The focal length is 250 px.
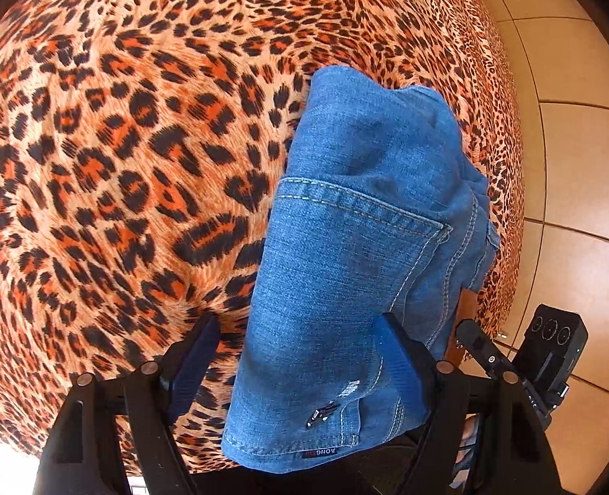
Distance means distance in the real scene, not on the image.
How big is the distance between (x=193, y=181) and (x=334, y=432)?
0.544 ft

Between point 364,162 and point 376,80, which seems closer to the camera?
point 364,162

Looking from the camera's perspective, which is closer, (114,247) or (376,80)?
(114,247)

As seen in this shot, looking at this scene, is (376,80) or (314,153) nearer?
(314,153)

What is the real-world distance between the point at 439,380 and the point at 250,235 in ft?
0.35

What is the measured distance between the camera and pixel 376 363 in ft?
0.40

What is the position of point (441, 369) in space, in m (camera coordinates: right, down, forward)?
(0.047, 0.041, 0.068)

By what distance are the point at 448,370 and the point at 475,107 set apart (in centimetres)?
30.2

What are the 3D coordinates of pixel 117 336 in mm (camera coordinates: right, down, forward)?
(-97, 46, 98)

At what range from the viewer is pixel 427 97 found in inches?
5.66

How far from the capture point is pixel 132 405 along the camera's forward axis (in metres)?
0.05

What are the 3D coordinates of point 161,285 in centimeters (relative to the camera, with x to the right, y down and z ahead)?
(-7.0, 1.9, 10.7)

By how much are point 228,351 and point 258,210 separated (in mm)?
83

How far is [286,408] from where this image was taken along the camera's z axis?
108 mm

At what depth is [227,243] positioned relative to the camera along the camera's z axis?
0.12 metres

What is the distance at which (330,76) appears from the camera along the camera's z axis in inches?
3.91

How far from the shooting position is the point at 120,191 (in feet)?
0.29

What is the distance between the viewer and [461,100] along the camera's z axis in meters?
0.20

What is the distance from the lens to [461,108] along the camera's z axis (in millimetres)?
200

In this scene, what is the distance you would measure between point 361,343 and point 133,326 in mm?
118
